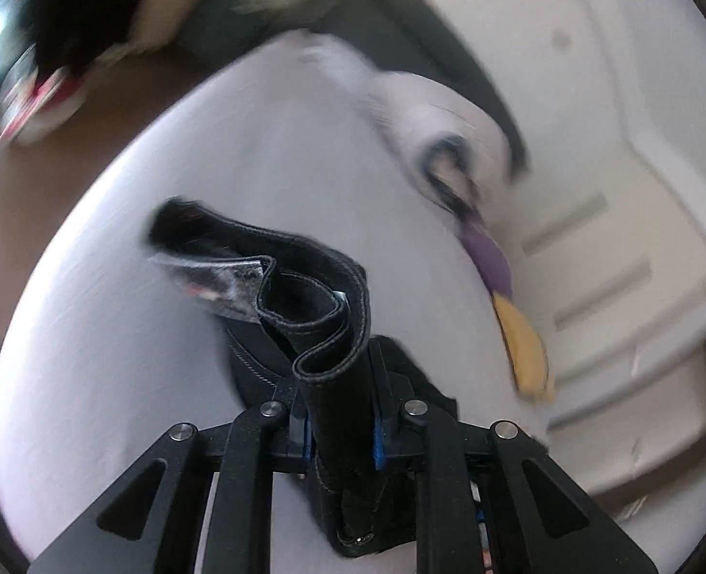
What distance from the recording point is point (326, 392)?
6.9 centimetres

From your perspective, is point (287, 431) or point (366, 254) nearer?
point (287, 431)

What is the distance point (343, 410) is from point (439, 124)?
0.95 meters

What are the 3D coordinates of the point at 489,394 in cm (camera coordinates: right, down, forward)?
(34.7, 27.4, 66.5)

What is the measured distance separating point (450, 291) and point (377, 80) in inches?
34.73

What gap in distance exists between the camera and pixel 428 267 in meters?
0.69

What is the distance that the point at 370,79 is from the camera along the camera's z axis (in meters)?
1.04

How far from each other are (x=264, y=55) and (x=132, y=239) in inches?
28.58

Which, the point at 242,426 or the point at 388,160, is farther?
the point at 388,160

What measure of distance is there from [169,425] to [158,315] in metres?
0.09

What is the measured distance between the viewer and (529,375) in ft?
2.94

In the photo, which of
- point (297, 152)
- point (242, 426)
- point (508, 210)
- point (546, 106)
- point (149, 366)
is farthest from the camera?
point (508, 210)

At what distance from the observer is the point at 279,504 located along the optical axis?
192 millimetres

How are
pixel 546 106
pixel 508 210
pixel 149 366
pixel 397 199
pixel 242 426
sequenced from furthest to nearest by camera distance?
1. pixel 508 210
2. pixel 546 106
3. pixel 397 199
4. pixel 149 366
5. pixel 242 426

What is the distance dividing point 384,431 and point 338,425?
0.01m

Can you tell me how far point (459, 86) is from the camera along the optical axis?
4.554ft

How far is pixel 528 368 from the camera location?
0.90 m

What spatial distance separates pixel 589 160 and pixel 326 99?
240.8 centimetres

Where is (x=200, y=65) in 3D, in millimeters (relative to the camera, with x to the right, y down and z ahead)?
(-765, -1106, 1036)

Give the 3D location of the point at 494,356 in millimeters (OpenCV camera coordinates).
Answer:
(438, 218, 832)

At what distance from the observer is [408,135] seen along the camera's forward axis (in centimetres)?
86.2

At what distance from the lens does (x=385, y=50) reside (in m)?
1.19

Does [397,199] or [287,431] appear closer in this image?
[287,431]
